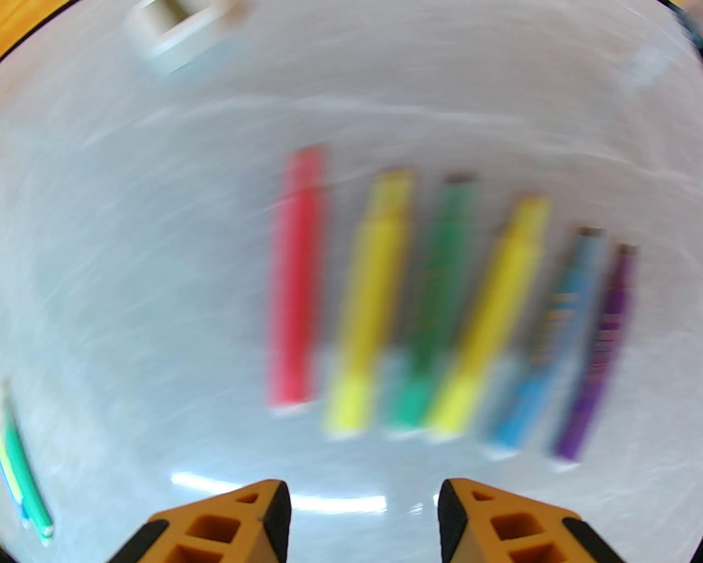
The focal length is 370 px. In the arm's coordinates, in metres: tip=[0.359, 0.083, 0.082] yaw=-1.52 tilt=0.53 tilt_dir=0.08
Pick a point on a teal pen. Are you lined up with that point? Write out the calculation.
Teal pen: at (567, 309)
Spot straight below the gripper: (362, 423)
Gap right in the image ≈ 0.100 m
Gap up in the image ≈ 0.048 m
Image right, in the arm's axes = (cos(yaw), sin(yaw)) = (cos(-1.52), sin(-1.52)) = (0.051, -0.999)
Image up, in the arm's axes = (-sin(yaw), cos(yaw)) = (0.999, 0.051)
Move = gap right × image right + gap up × image up = 0.100 × (0.051, -0.999) + 0.048 × (0.999, 0.051) = (0.053, -0.097) m
Goal = tip + move = (0.359, 0.083) + (0.053, -0.097) = (0.412, -0.014) m
Distance to move = √(0.053² + (-0.097)²) = 0.111 m
Lined up (within 0.02 m)? 0.111 ≥ 0.02, so no
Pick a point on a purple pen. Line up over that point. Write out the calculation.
Purple pen: at (616, 302)
Spot straight below the gripper: (362, 423)
Gap right in the image ≈ 0.134 m
Gap up in the image ≈ 0.051 m
Image right, in the arm's axes = (cos(yaw), sin(yaw)) = (cos(-1.52), sin(-1.52)) = (0.051, -0.999)
Image up, in the arm's axes = (-sin(yaw), cos(yaw)) = (0.999, 0.051)
Move = gap right × image right + gap up × image up = 0.134 × (0.051, -0.999) + 0.051 × (0.999, 0.051) = (0.058, -0.131) m
Goal = tip + move = (0.359, 0.083) + (0.058, -0.131) = (0.417, -0.048) m
Distance to move = √(0.058² + (-0.131)²) = 0.143 m
Lined up before the move (within 0.02 m)? 0.143 ≥ 0.02, so no
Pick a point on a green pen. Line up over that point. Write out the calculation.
Green pen: at (445, 259)
Spot straight below the gripper: (362, 423)
Gap right in the image ≈ 0.036 m
Gap up in the image ≈ 0.070 m
Image right, in the arm's axes = (cos(yaw), sin(yaw)) = (cos(-1.52), sin(-1.52)) = (0.051, -0.999)
Image up, in the arm's axes = (-sin(yaw), cos(yaw)) = (0.999, 0.051)
Move = gap right × image right + gap up × image up = 0.036 × (0.051, -0.999) + 0.070 × (0.999, 0.051) = (0.072, -0.032) m
Goal = tip + move = (0.359, 0.083) + (0.072, -0.032) = (0.431, 0.051) m
Distance to move = √(0.072² + (-0.032)²) = 0.079 m
Lined up before the move (within 0.02 m)? 0.079 ≥ 0.02, so no
